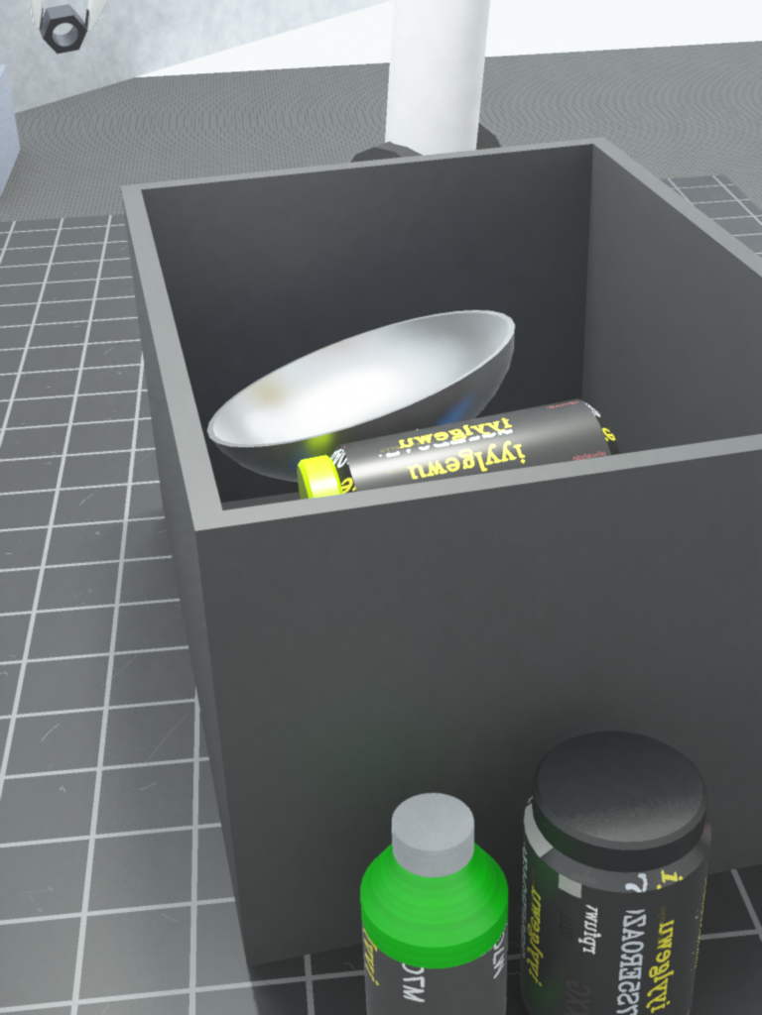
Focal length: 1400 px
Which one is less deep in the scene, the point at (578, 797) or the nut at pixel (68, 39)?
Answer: The point at (578, 797).
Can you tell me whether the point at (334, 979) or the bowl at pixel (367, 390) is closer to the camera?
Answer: The point at (334, 979).
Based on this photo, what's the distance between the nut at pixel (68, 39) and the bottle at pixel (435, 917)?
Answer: 44.0 in.
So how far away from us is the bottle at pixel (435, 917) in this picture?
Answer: 20.0 in.
